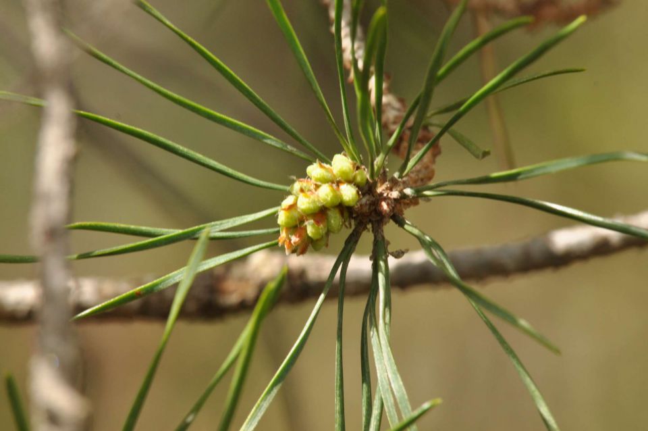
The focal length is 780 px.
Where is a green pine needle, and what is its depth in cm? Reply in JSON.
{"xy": [192, 104], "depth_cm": 9.9}
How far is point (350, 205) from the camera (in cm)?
10.2
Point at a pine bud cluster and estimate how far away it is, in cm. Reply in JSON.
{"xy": [320, 204], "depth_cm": 10.1}
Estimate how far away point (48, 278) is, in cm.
8.6
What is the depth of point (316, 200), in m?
0.100
